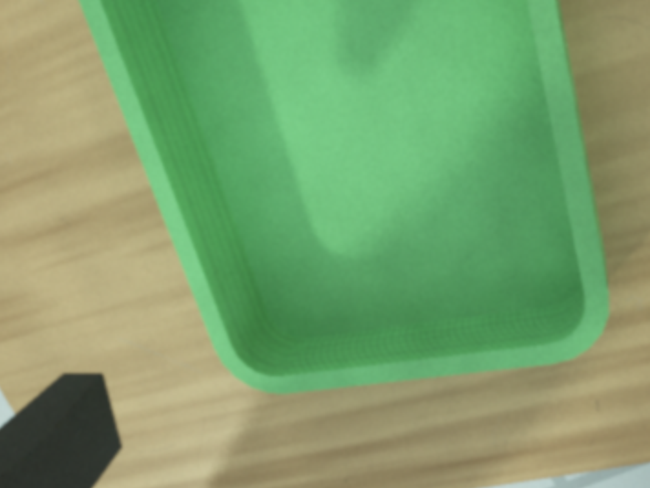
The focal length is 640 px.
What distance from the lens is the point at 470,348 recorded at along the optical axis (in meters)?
0.12

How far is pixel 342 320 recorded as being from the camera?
150 mm

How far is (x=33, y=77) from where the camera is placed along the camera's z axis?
0.526 feet

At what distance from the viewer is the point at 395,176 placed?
0.13 metres

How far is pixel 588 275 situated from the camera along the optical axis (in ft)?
0.35

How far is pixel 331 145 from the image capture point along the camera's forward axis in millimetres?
135

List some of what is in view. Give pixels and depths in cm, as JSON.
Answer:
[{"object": "tray", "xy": [356, 94], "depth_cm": 12.9}]

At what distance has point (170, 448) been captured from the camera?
188 millimetres
